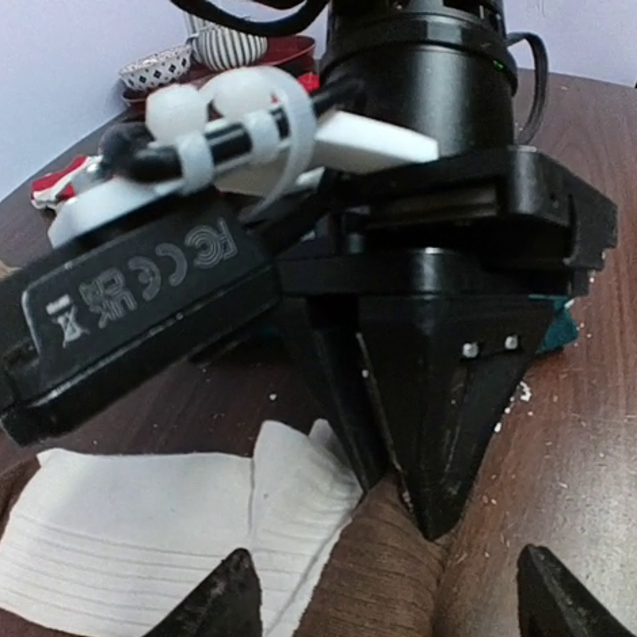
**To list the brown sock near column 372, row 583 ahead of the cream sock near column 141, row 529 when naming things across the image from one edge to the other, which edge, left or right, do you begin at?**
Right.

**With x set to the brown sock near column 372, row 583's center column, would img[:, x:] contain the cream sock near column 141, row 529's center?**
No.

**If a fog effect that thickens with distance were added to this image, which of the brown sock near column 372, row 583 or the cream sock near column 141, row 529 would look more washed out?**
The cream sock.

